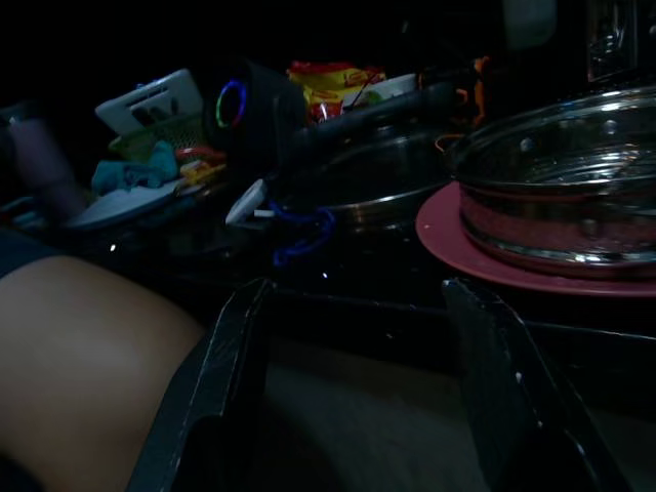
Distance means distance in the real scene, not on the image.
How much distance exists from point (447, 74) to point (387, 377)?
0.45 metres

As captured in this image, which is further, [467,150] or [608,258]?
[467,150]

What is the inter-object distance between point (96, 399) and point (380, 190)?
0.904 feet

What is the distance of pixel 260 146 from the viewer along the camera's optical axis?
24.17 inches

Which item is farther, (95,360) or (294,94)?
(294,94)

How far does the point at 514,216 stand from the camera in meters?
0.20

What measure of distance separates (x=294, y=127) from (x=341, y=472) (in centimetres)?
45.2

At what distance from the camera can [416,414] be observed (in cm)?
29.4

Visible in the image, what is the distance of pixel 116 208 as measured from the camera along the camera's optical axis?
26.96 inches

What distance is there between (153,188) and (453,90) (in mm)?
531

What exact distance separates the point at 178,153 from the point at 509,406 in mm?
853

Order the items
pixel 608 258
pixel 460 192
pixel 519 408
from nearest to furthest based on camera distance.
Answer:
pixel 519 408 < pixel 608 258 < pixel 460 192

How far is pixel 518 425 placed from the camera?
0.07 metres

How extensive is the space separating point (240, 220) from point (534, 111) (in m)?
0.30

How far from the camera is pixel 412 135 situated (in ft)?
1.55

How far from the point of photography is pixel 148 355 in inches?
10.31

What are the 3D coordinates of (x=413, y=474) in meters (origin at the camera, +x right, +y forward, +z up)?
(0.068, 0.338, -0.189)

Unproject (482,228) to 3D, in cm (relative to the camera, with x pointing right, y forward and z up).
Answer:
(8.1, 22.2, 0.8)

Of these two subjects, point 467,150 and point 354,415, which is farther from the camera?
point 354,415

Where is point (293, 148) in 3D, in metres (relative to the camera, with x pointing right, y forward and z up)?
(-0.048, 0.542, 0.123)

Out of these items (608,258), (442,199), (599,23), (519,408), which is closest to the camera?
(519,408)

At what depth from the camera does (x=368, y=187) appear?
417mm

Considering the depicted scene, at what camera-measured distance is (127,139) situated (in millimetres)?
848
